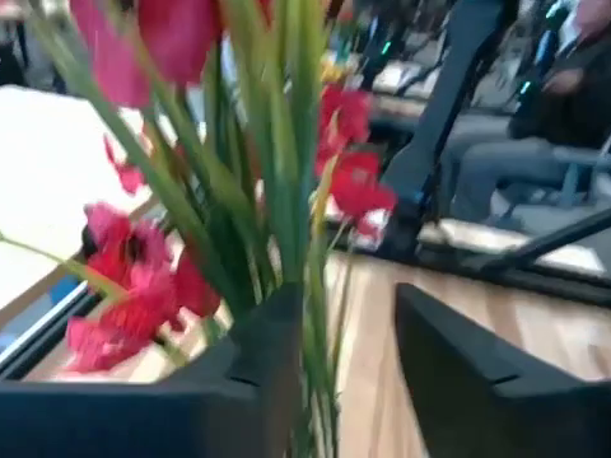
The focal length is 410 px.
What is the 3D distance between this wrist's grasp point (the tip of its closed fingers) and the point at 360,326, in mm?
444

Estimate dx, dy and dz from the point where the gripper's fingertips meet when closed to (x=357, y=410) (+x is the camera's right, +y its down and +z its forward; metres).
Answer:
(0.042, 0.170, 0.319)

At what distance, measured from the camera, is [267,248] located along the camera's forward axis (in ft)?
0.413

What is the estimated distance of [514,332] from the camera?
0.553 metres

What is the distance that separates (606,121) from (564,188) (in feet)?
1.041

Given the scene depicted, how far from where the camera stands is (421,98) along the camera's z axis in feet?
5.447

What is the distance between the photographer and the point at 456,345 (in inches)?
2.73

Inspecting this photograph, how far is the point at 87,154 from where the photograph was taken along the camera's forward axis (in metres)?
0.892

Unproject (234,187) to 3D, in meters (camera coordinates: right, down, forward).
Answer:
(-0.020, -0.012, 0.119)

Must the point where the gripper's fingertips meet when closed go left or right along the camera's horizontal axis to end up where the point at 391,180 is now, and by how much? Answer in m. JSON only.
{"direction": "right", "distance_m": 0.114}

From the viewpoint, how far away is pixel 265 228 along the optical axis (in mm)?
125

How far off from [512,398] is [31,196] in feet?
2.777

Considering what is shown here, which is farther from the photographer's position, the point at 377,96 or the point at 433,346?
the point at 377,96

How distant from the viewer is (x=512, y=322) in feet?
1.869

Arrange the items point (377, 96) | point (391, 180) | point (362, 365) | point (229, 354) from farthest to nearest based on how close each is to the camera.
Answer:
point (377, 96)
point (391, 180)
point (362, 365)
point (229, 354)

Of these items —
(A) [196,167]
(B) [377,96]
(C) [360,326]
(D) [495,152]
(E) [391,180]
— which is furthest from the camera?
(D) [495,152]

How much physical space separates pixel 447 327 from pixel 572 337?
0.604m

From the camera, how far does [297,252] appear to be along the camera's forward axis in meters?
0.126

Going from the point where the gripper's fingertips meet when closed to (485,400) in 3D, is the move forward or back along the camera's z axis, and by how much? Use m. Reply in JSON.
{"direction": "back", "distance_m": 0.051}

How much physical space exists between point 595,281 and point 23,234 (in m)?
0.895

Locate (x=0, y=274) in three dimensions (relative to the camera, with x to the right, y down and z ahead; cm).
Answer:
(-40.7, 6.1, 55.3)

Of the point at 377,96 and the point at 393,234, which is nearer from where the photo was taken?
the point at 393,234

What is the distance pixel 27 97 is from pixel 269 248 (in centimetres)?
136.4

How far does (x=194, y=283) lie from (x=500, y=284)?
61.8 centimetres

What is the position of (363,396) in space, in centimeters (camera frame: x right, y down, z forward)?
(6.3, 18.2, 44.4)

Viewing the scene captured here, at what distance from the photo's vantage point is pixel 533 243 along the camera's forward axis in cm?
60.4
